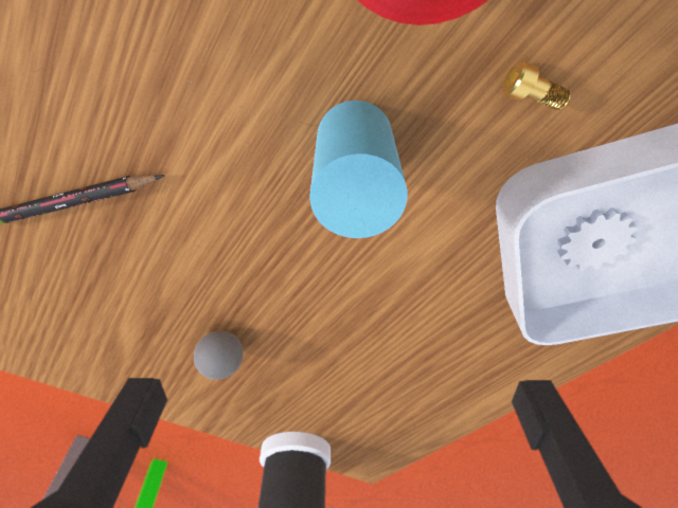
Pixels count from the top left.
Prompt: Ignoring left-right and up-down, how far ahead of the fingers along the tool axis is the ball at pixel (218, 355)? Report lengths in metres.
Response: 0.160 metres more.

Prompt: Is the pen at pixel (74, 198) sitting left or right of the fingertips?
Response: Going by the photo, left.

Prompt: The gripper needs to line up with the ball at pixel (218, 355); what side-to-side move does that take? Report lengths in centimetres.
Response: Roughly 10.3 centimetres left for the ball at pixel (218, 355).

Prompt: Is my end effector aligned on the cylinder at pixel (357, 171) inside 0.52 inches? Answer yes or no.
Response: No.

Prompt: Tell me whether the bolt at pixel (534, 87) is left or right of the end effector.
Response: I'm going with right.

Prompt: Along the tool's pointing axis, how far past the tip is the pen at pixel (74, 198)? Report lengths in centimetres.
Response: I'd say 17.0 centimetres.

